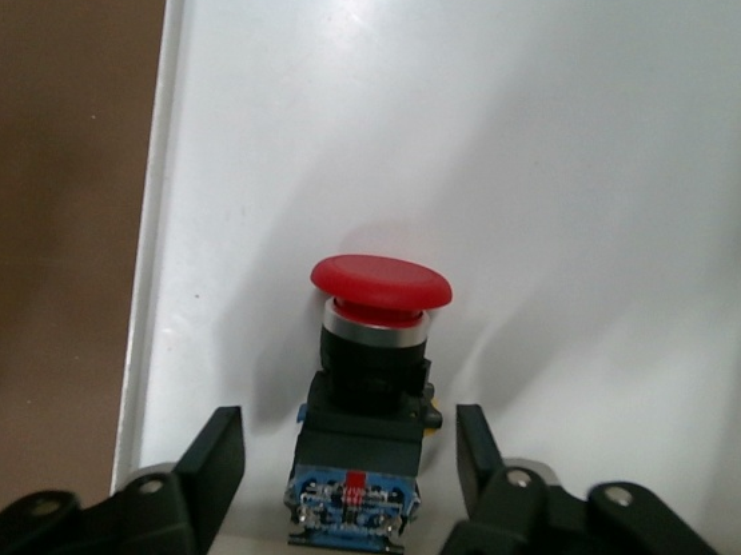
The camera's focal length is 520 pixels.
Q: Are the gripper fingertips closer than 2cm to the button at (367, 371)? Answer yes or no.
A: No
